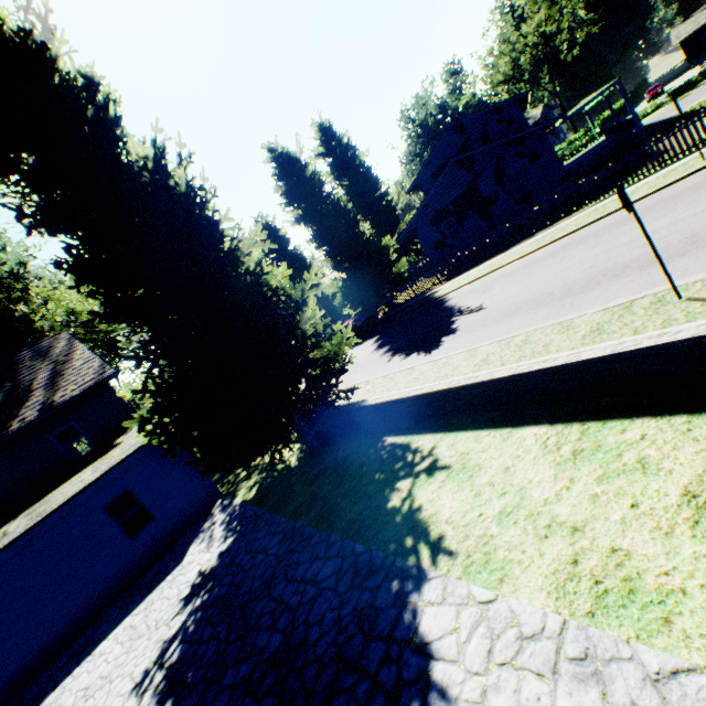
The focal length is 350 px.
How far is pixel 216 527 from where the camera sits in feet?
36.7

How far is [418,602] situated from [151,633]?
7.17 metres

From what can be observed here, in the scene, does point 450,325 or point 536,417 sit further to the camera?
point 450,325

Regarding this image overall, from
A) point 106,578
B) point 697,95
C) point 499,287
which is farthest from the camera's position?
point 697,95

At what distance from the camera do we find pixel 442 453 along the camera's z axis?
6.90 metres

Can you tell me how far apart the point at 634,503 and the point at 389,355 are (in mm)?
12879

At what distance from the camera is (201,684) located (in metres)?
5.58

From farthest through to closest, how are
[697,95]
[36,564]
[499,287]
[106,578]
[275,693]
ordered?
[697,95], [499,287], [106,578], [36,564], [275,693]

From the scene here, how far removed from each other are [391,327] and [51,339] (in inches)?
787

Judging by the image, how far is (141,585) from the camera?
10.9 m

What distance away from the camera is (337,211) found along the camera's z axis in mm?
26922

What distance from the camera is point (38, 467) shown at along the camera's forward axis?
15031 mm

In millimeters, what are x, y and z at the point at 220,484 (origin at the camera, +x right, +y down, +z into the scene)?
(-5869, 5820, 15586)

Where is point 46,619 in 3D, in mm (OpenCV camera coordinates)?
(-9255, 8054, 10672)

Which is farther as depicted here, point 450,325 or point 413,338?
point 413,338

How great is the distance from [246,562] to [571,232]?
55.5 feet

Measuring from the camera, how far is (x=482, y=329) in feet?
38.4

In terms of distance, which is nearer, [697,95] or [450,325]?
[450,325]

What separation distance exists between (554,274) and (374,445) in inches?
335

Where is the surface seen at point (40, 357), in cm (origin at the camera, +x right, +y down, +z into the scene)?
(-1663, 26, 1877)

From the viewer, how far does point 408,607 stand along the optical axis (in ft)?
14.6

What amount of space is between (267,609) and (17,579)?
9.87 meters

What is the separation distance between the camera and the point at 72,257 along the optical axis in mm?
9234
